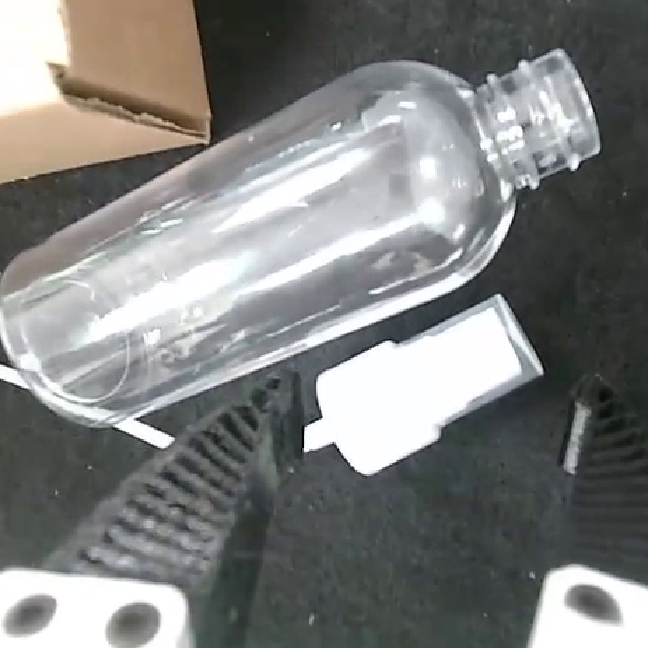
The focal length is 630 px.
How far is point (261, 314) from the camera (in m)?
0.11
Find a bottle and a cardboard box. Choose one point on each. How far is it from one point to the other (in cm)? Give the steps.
Bottle: at (358, 205), depth ≈ 10.3 cm
Cardboard box: at (41, 74), depth ≈ 10.0 cm
Difference across the image ≈ 5.4 cm
Depth difference = 10.3 - 10.0 = 0.3 cm
Distance = √(difference across the image² + depth difference²) = √(5.4² + 0.3²) = 5.4 cm
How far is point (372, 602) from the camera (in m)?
0.15
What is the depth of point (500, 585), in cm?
14.3
